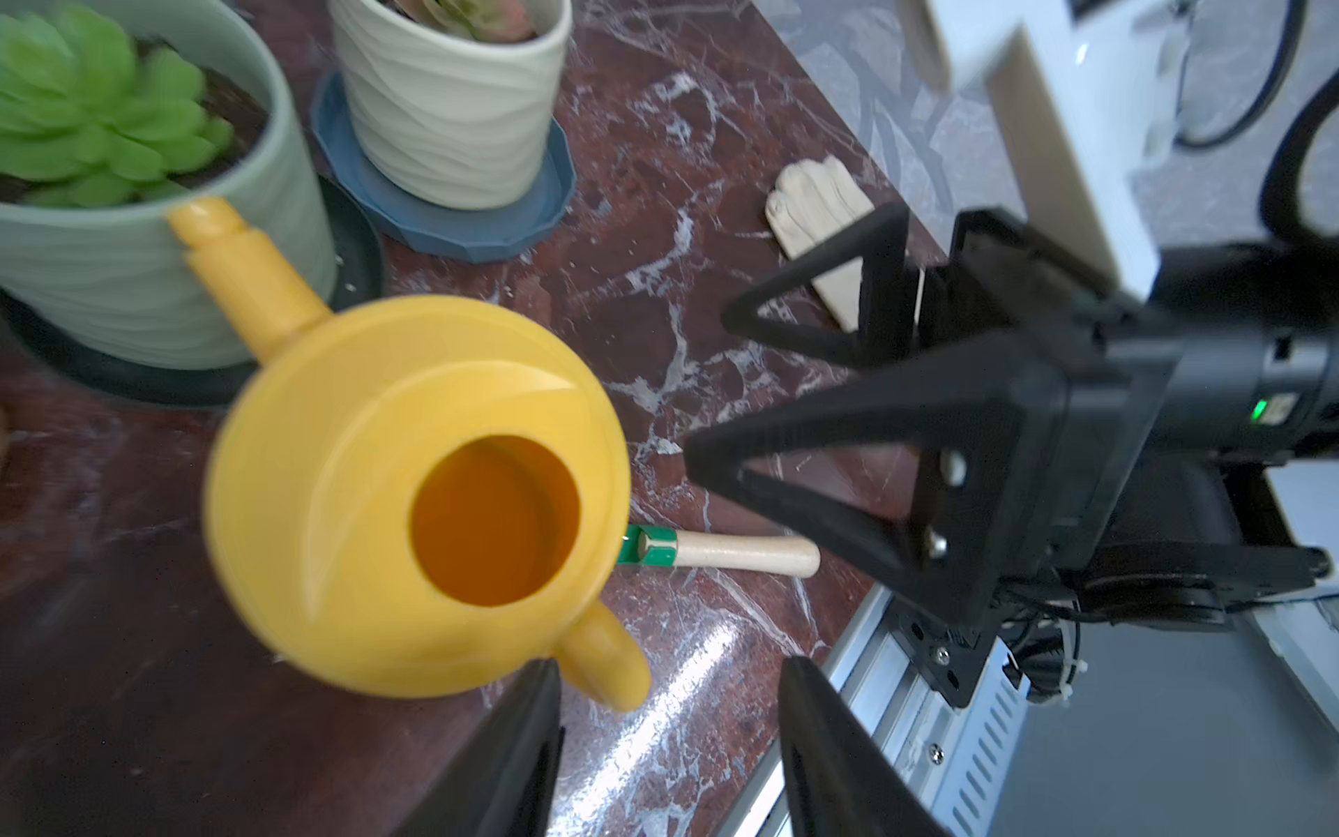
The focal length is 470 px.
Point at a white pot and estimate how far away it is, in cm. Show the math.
Pixel: (448, 100)
Edge pixels: (350, 104), (553, 104)
Apparent span = 553 − 350 = 203 px
True span ≈ 9.5 cm
Distance = focal length × true span / apparent span = 470 × 9.5 / 203 = 22.0 cm
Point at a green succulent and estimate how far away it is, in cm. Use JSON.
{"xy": [127, 111], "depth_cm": 14.5}
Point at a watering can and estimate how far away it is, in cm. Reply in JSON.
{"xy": [420, 486], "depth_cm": 11.2}
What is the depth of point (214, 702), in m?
0.171
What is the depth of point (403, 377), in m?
0.113
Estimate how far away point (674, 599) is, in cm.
25.1
